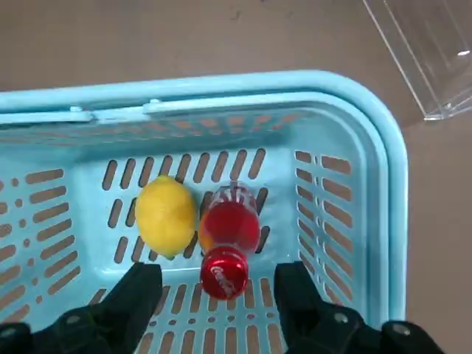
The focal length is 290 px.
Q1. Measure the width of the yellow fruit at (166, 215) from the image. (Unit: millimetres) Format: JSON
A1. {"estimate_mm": 71}

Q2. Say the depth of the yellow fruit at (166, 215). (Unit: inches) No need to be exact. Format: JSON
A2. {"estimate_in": 11}

